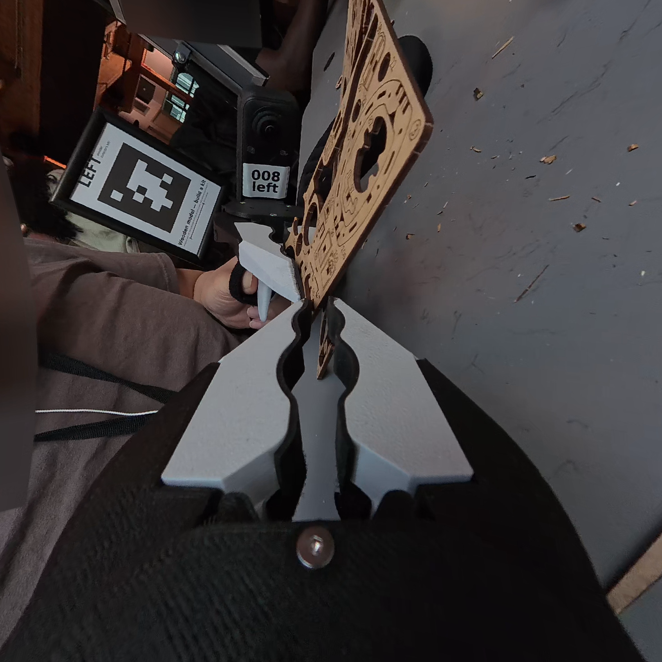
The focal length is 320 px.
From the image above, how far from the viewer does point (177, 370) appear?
27.9 cm

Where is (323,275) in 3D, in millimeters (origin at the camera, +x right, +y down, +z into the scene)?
(-4, -25, 138)

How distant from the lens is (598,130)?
128 millimetres

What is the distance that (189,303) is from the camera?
0.330 m

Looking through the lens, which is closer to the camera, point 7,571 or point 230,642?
point 230,642

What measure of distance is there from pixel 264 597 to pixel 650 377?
0.113 m

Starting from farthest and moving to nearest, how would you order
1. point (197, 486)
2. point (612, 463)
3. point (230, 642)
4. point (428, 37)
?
point (428, 37) > point (612, 463) > point (197, 486) > point (230, 642)

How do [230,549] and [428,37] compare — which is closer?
[230,549]

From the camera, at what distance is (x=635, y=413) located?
9.2cm

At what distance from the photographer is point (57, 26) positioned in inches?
147.34

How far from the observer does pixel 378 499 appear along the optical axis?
0.072 m

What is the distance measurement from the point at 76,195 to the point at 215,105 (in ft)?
3.030

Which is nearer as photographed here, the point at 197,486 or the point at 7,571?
the point at 197,486

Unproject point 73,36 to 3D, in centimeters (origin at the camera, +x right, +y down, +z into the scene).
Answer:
(-327.6, -372.4, 383.8)

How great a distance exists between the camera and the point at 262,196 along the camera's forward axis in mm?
280

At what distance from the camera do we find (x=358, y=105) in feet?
0.375

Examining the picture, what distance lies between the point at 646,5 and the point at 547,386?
160 millimetres

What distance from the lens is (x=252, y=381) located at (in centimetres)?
8.7

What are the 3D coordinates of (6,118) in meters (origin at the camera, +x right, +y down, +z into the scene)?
(-4.644, -3.042, 4.314)

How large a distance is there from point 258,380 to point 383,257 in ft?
0.514

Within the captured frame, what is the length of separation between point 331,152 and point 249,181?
0.505 ft

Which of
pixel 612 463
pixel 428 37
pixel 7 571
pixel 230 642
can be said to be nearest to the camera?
pixel 230 642

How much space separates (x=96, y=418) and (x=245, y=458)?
236 mm
